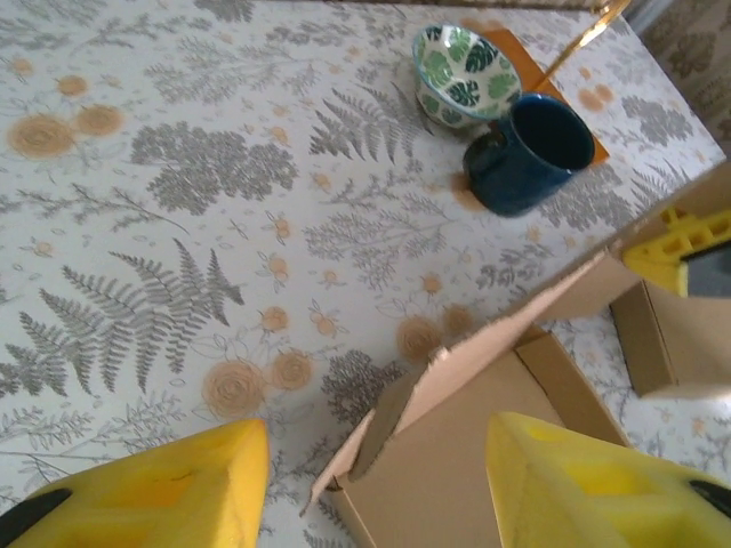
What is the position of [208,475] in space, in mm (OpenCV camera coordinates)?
(-25, 31, 68)

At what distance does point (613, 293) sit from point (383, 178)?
0.717 ft

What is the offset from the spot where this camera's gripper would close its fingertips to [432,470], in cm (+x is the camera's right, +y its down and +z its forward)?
(4.4, 10.8, 22.8)

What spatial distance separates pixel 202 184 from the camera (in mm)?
356

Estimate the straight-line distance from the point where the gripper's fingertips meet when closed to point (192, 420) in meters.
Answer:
0.23

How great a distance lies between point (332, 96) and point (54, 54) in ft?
0.78

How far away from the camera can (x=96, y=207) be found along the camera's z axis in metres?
0.32

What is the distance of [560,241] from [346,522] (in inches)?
13.36

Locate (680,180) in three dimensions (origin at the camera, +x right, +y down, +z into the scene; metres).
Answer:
(0.411, -0.124, 0.583)

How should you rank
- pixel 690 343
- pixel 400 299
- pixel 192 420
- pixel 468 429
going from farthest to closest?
pixel 690 343
pixel 400 299
pixel 468 429
pixel 192 420

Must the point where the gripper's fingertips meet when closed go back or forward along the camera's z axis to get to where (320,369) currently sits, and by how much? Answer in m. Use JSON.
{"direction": "forward", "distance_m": 0.232}

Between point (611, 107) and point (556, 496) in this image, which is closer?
point (556, 496)

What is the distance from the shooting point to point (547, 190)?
40.4cm

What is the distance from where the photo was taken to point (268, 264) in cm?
34.6

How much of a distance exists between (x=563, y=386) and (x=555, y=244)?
6.36 inches

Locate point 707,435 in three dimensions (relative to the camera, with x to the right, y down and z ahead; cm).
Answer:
(32.1, 15.3, 41.8)

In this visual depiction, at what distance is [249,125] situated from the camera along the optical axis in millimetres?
395

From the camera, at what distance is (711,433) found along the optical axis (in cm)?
42.1

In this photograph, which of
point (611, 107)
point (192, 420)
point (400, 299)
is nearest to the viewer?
point (192, 420)

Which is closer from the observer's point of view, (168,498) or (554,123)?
(168,498)

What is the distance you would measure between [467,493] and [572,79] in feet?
1.80

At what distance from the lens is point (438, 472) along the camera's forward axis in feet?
1.06

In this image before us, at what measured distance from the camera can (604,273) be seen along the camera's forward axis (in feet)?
0.96

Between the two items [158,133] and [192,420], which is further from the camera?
[158,133]

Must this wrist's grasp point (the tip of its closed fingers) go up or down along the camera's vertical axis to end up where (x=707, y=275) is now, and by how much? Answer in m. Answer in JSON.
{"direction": "up", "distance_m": 0.034}

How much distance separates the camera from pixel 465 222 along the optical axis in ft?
1.41

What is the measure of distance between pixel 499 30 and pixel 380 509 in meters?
0.55
